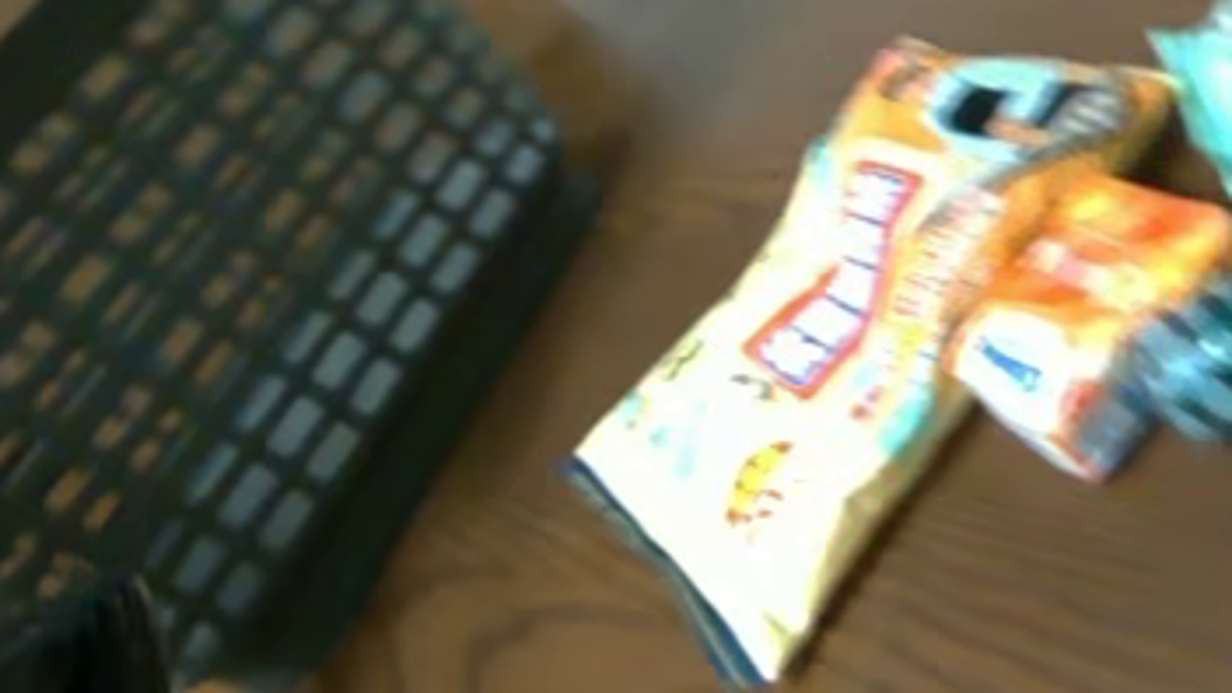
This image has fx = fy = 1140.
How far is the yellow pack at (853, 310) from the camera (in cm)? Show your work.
Actual span ≈ 19.2 cm
Edges: (672, 573), (1026, 61)
Apparent span = √((1026 − 672)² + (573 − 61)²) = 622 px
Distance from the camera = focal length × actual span ÷ apparent span = 1140 × 19.2 ÷ 622 = 35.2 cm
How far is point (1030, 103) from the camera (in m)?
0.340
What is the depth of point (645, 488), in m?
0.368
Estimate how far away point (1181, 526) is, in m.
0.261
